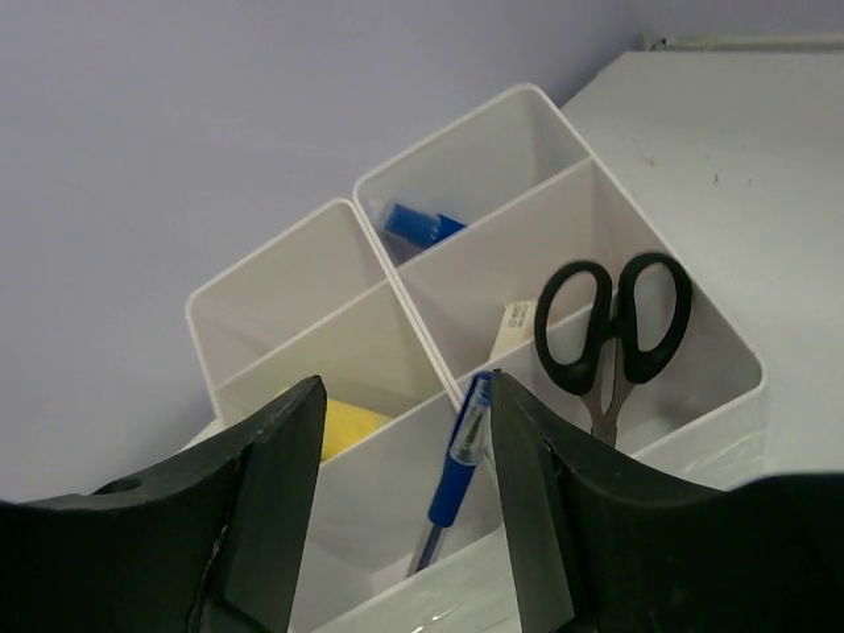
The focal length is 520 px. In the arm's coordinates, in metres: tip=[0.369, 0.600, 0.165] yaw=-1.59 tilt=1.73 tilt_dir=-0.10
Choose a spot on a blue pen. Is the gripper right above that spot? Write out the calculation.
Blue pen: pixel (464, 455)
Spot straight below the gripper: (470, 471)
Gap right in the image ≈ -0.001 m
Gap up in the image ≈ 0.004 m
Image right, in the arm's axes = (cos(yaw), sin(yaw)) = (cos(-1.59), sin(-1.59)) = (-0.019, -1.000)
Image up, in the arm's axes = (-sin(yaw), cos(yaw)) = (1.000, -0.019)
Move = gap right × image right + gap up × image up = -0.001 × (-0.019, -1.000) + 0.004 × (1.000, -0.019) = (0.004, 0.001) m
Target = tip + move = (0.369, 0.600) + (0.004, 0.001) = (0.373, 0.601) m
Length of the move = √(0.004² + 0.001²) = 0.004 m
Lined up (within 0.02 m)? 0.004 < 0.02, so yes
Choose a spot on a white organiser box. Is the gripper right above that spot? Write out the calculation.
White organiser box: pixel (397, 329)
Spot straight below the gripper: (470, 471)
Gap right in the image ≈ -0.023 m
Gap up in the image ≈ 0.072 m
Image right, in the arm's axes = (cos(yaw), sin(yaw)) = (cos(-1.59), sin(-1.59)) = (-0.019, -1.000)
Image up, in the arm's axes = (-sin(yaw), cos(yaw)) = (1.000, -0.019)
Move = gap right × image right + gap up × image up = -0.023 × (-0.019, -1.000) + 0.072 × (1.000, -0.019) = (0.072, 0.022) m
Target = tip + move = (0.369, 0.600) + (0.072, 0.022) = (0.441, 0.622) m
Length of the move = √(0.072² + 0.022²) = 0.075 m
Lined up (within 0.02 m)? 0.075 ≥ 0.02, so no
